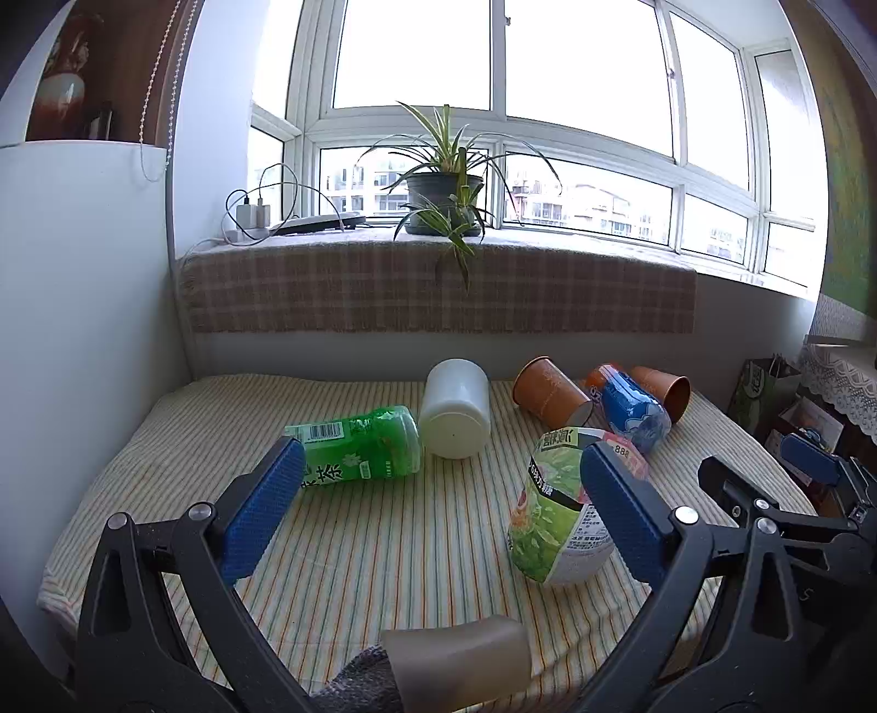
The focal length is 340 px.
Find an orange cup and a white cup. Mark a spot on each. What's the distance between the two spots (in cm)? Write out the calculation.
Orange cup: at (543, 389), depth ≈ 37.6 cm
White cup: at (455, 409), depth ≈ 30.9 cm
Offset in the image plane ≈ 10.6 cm
Depth offset = 37.6 - 30.9 = 6.7 cm
Straight-line distance = √(offset in the image plane² + depth offset²) = √(10.6² + 6.7²) = 12.5 cm
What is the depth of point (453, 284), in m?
0.48
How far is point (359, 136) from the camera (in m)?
1.02
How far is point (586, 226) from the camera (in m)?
1.25
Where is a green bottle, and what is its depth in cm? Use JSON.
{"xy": [379, 444], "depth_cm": 27.2}
